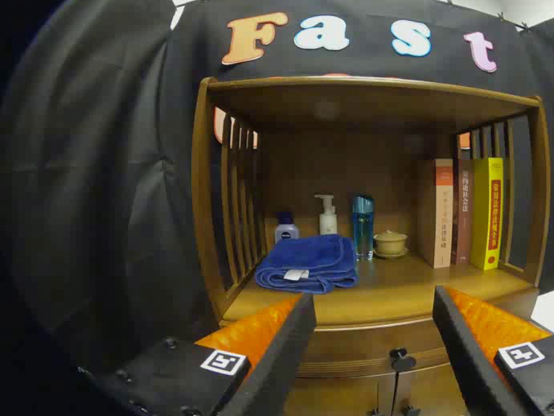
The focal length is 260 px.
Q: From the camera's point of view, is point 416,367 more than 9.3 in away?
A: yes
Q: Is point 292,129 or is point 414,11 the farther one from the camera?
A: point 414,11
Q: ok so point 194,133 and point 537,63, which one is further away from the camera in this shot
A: point 537,63
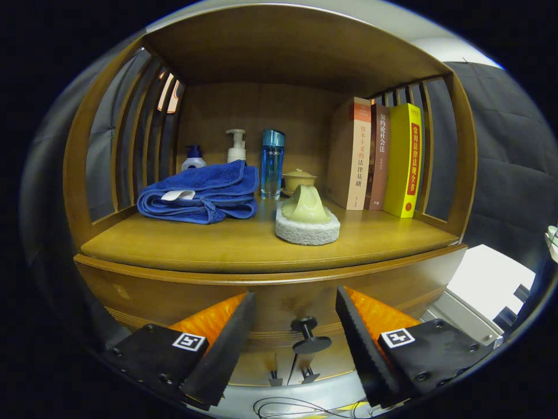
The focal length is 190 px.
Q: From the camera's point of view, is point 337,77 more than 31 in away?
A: no
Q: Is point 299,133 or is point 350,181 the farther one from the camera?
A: point 299,133
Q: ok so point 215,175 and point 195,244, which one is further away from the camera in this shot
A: point 215,175
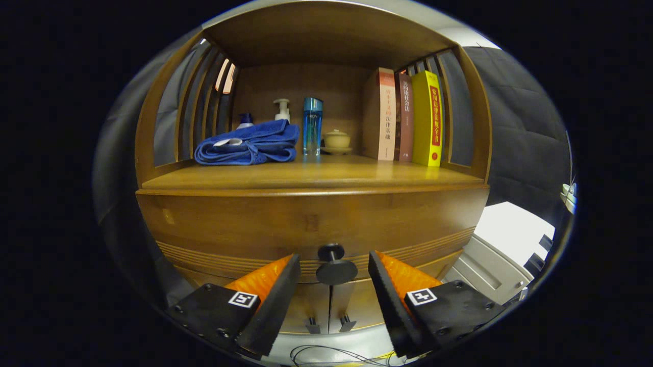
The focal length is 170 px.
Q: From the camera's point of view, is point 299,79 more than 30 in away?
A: no
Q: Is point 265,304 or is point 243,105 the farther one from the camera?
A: point 243,105
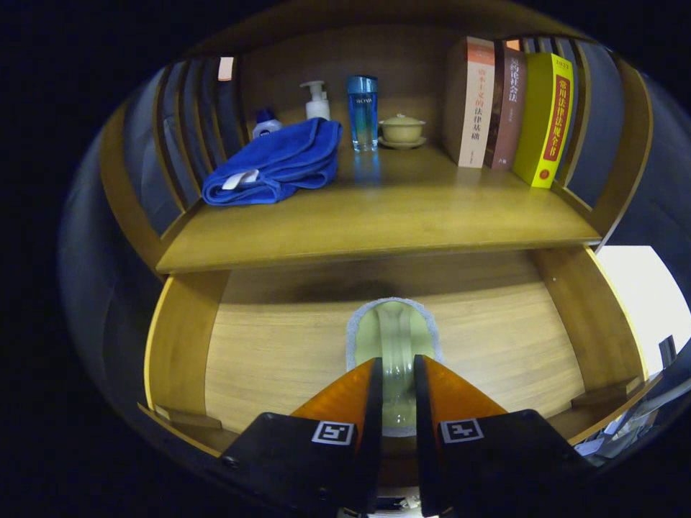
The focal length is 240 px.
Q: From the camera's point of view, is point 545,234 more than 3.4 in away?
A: yes
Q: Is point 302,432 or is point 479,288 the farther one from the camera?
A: point 479,288
